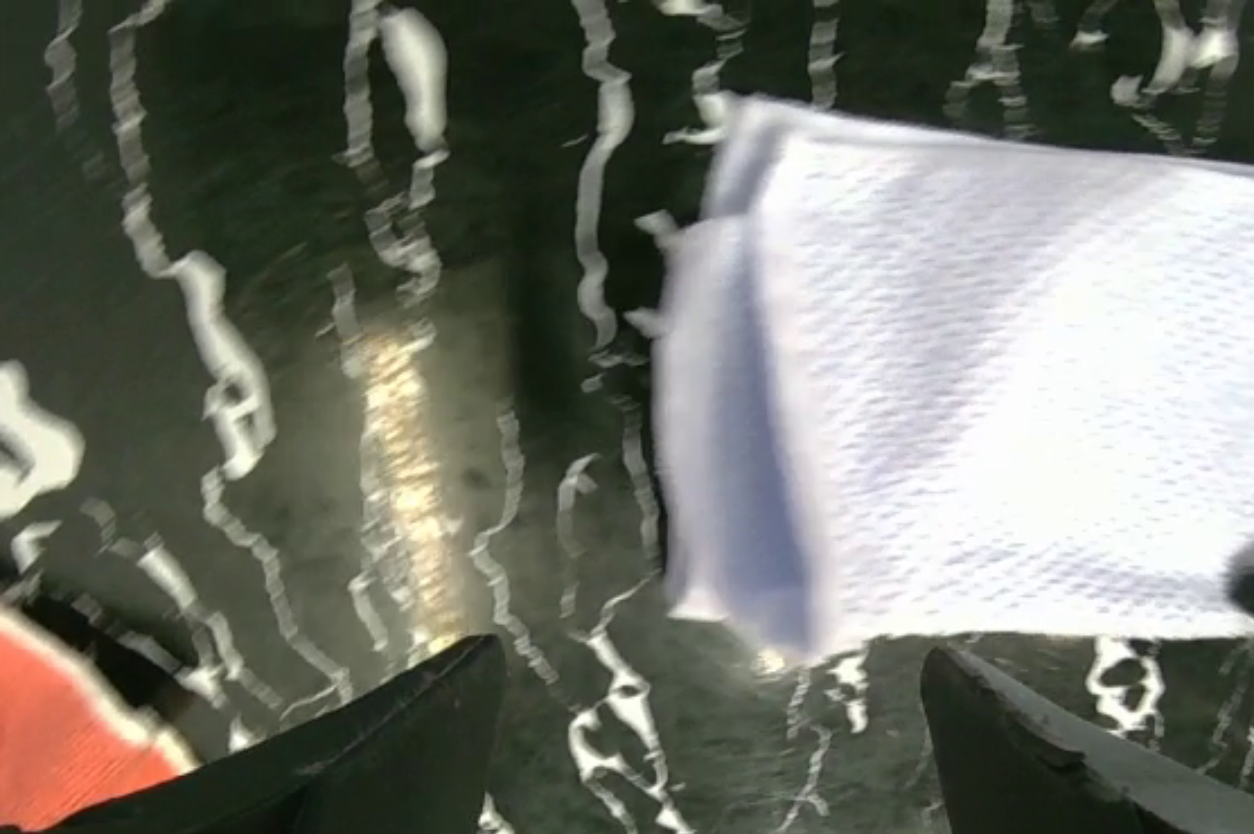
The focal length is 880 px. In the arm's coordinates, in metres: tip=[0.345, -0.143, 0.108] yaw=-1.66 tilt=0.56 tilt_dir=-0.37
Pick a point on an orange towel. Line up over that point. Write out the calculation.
Orange towel: pixel (77, 749)
Going straight down, the gripper lands at: (657, 505)
Offset right in the picture ≈ -0.144 m
Offset up in the picture ≈ -0.050 m
Picture right, in the arm's axes = (cos(yaw), sin(yaw)) = (cos(-1.66), sin(-1.66)) = (-0.089, -0.996)
Picture up, in the arm's axes = (-sin(yaw), cos(yaw)) = (0.996, -0.089)
Move = offset right · picture right + offset up · picture up = -0.144 · (-0.089, -0.996) + (-0.050) · (0.996, -0.089) = (-0.037, 0.148) m
New position = tip + move = (0.345, -0.143) + (-0.037, 0.148) = (0.308, 0.005) m
Length of the move = √((-0.037)² + 0.148²) = 0.153 m
Lined up before moving (within 0.02 m)? 0.153 ≥ 0.02, so no
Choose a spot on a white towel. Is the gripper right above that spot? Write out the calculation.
White towel: pixel (984, 384)
Going straight down, the gripper lands at: (657, 505)
Offset right in the picture ≈ 0.080 m
Offset up in the picture ≈ 0.035 m
Picture right, in the arm's axes = (cos(yaw), sin(yaw)) = (cos(-1.66), sin(-1.66)) = (-0.089, -0.996)
Picture up, in the arm's axes = (-sin(yaw), cos(yaw)) = (0.996, -0.089)
Move = offset right · picture right + offset up · picture up = 0.080 · (-0.089, -0.996) + 0.035 · (0.996, -0.089) = (0.028, -0.083) m
New position = tip + move = (0.345, -0.143) + (0.028, -0.083) = (0.373, -0.226) m
Length of the move = √(0.028² + (-0.083)²) = 0.088 m
Lined up (within 0.02 m)? 0.088 ≥ 0.02, so no
